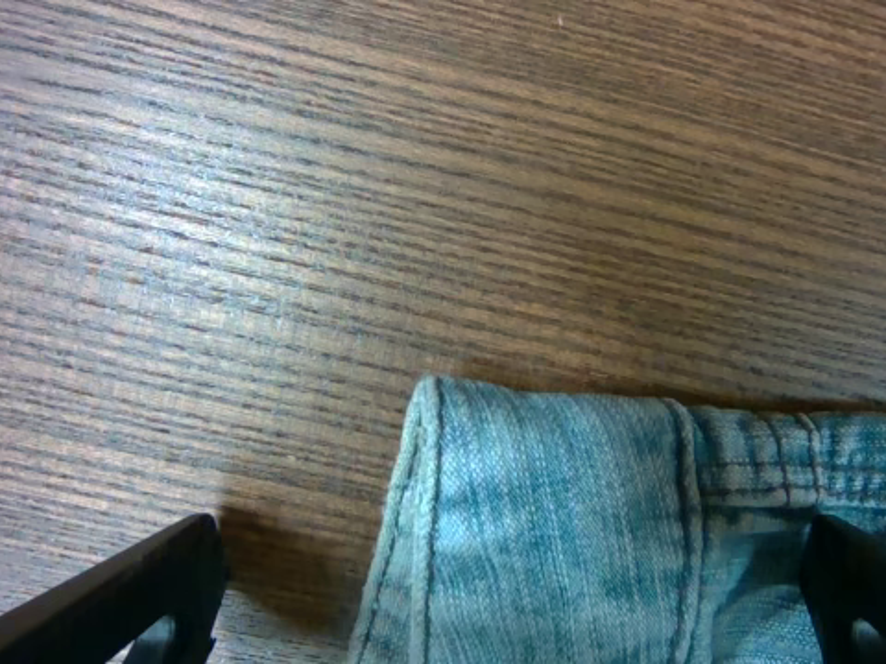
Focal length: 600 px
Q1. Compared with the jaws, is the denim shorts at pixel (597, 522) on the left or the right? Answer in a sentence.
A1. To center on the denim shorts at pixel (597, 522), the arm must translate right.

